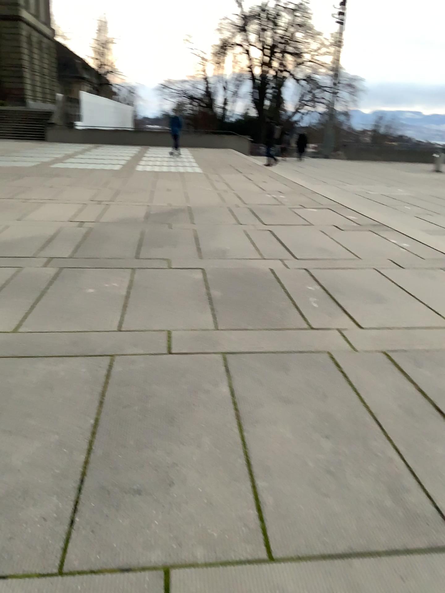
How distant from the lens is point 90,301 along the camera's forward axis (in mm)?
4195

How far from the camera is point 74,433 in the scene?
8.02 ft

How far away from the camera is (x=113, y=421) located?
2549 millimetres

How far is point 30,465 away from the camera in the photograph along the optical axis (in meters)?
2.21

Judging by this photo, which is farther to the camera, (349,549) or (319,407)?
(319,407)

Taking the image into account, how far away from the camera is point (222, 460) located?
7.48 feet

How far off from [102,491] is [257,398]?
1062 millimetres

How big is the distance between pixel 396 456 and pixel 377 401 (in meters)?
0.50

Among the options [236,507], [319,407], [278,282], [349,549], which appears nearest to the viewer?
[349,549]

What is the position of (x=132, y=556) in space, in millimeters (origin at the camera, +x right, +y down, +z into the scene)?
(-322, 957, 1768)

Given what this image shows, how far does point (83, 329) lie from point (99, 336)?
18 centimetres

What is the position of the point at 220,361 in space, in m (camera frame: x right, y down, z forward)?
(-0.01, 0.48, 3.27)

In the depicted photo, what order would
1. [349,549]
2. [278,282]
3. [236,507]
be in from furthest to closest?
[278,282]
[236,507]
[349,549]

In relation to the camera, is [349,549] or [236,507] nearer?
[349,549]

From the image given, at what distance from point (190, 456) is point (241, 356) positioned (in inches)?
44.3

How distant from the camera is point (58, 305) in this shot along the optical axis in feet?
13.4

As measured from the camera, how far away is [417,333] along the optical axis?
149 inches

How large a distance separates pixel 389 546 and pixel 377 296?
9.71ft

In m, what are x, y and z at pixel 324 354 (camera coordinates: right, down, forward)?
(0.71, 0.45, 3.41)

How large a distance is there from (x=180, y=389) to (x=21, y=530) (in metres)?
1.21

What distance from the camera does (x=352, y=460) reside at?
2324 millimetres

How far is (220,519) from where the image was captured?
195 centimetres
